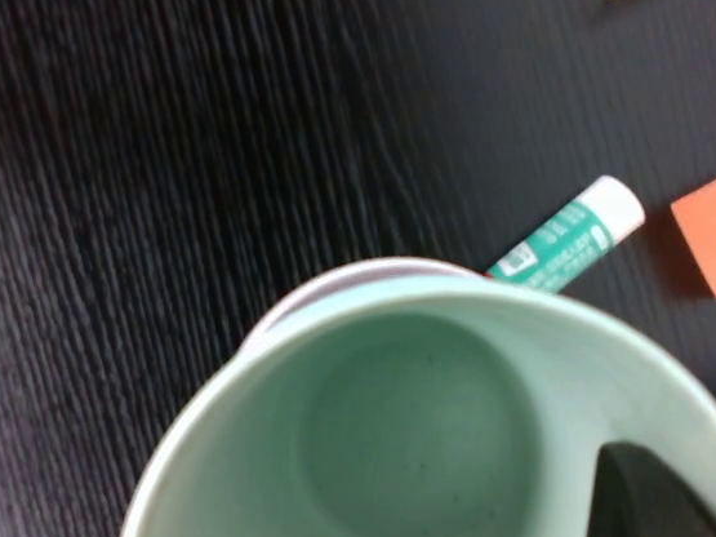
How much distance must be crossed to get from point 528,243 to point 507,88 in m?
0.06

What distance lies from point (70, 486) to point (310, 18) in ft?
0.62

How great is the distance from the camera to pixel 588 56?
302 millimetres

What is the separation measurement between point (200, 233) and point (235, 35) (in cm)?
7.4

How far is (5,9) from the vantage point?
0.28m

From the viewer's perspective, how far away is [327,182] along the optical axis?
28.9cm

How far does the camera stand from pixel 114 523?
27.3 cm

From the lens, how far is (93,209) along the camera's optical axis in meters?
0.28

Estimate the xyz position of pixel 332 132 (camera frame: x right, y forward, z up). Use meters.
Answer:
(-0.010, 0.290, 0.051)

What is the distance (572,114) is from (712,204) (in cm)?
6.1

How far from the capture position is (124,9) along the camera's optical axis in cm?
28.5

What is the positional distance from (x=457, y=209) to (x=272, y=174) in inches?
2.76

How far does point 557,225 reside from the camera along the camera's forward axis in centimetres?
29.7

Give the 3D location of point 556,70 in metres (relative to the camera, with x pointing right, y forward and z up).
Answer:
(0.075, 0.300, 0.075)

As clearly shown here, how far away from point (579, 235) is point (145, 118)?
0.546ft

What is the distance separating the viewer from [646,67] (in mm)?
304

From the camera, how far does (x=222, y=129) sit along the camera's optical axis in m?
0.29

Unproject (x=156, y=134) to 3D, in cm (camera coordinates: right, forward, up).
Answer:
(-7.3, 28.3, 4.8)
